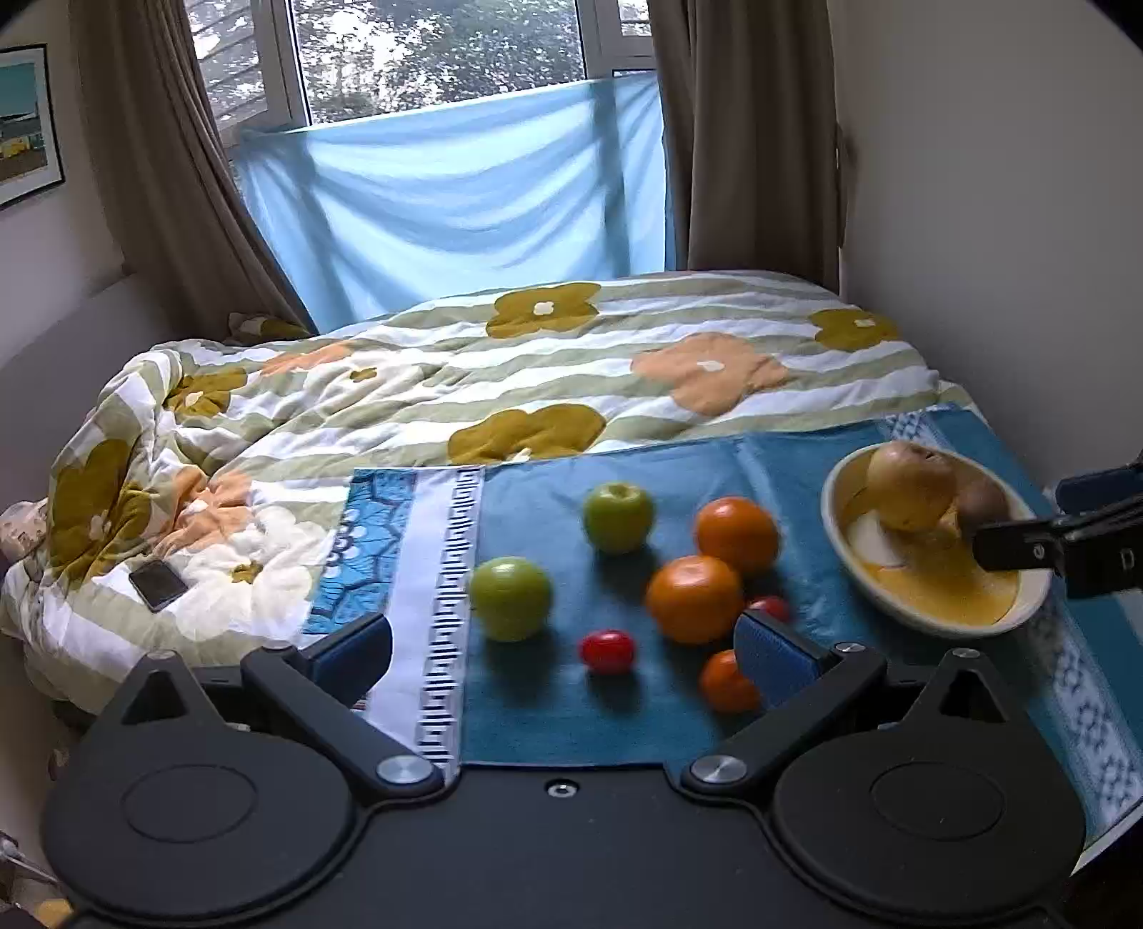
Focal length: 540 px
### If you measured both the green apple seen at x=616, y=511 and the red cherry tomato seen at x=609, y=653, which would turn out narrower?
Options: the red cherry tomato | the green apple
the red cherry tomato

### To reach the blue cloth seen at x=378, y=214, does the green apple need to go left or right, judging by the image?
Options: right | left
left

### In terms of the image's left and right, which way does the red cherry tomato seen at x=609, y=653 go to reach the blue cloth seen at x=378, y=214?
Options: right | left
left

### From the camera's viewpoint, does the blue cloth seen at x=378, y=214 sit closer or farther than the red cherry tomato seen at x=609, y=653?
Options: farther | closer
farther

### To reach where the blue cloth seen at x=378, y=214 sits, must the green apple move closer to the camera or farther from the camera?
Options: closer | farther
farther

